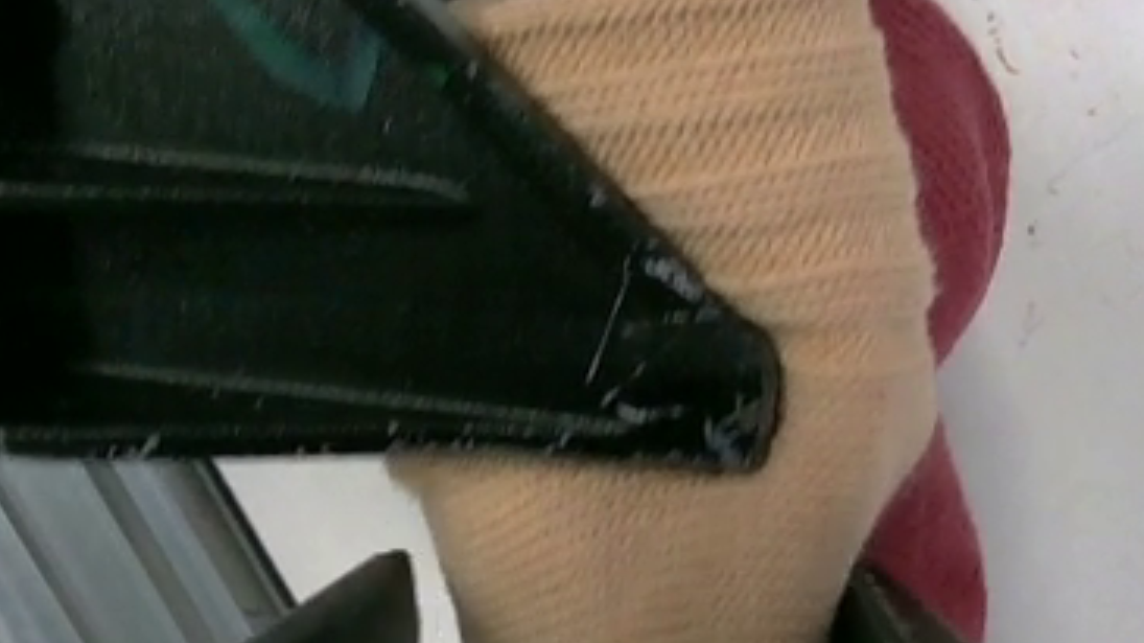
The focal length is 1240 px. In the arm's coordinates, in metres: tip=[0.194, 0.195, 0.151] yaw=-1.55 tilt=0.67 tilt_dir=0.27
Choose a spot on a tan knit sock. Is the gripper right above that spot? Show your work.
Tan knit sock: pixel (647, 610)
Where the gripper would land: (617, 582)
Error right in the picture ≈ 0.008 m
Error up in the picture ≈ 0.006 m (measured in the arm's xy plane; from this camera angle, the point appears below the landing spot)
Picture right, in the arm's axes = (cos(yaw), sin(yaw)) = (cos(-1.55), sin(-1.55)) = (0.021, -1.000)
Picture up, in the arm's axes = (-sin(yaw), cos(yaw)) = (1.000, 0.021)
Move = error right × picture right + error up × picture up = 0.008 × (0.021, -1.000) + 0.006 × (1.000, 0.021) = (0.006, -0.008) m
New position = tip + move = (0.194, 0.195) + (0.006, -0.008) = (0.200, 0.187) m
Distance to move = √(0.006² + (-0.008)²) = 0.010 m
Lined up (within 0.02 m)? 0.010 < 0.02, so yes
